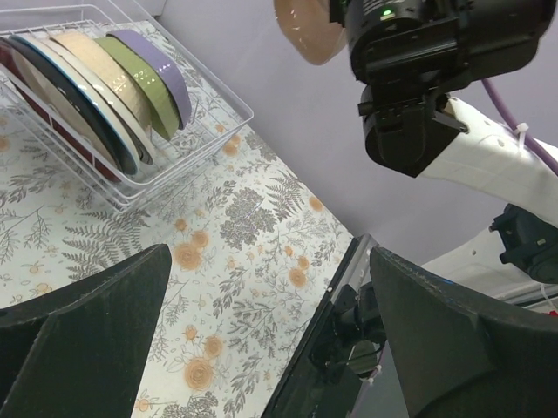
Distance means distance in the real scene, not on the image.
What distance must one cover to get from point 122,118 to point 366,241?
2.077 feet

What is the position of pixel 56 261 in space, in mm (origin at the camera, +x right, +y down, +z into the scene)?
(-271, 62, 425)

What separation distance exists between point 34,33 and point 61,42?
11.13 inches

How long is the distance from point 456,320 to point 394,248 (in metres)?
0.804

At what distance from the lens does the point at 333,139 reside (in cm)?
77.0

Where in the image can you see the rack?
(241,114)

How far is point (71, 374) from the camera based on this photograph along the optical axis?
7.7 cm

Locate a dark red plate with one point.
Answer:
[71,139]

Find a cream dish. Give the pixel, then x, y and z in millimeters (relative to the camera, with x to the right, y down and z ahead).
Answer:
(87, 54), at (-217, -186, 397)

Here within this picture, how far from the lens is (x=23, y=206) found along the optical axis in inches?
17.12

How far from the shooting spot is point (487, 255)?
411mm

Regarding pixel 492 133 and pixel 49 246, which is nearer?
pixel 492 133

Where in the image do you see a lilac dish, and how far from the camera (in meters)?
[163, 68], 0.440 meters

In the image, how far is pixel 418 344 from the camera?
0.332 ft

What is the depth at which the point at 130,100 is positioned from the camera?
41.5 cm

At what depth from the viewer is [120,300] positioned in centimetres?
10.2

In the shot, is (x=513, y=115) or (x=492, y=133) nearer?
(x=492, y=133)

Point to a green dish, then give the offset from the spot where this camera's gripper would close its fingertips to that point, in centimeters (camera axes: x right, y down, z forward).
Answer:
(131, 65), offset (-17.2, -19.9, 26.8)

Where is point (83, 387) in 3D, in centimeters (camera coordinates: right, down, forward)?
(-4.6, 4.3, 8.2)

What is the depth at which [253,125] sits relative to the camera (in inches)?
33.45

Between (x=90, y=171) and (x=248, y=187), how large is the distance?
0.295 metres

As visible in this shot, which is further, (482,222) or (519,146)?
(482,222)
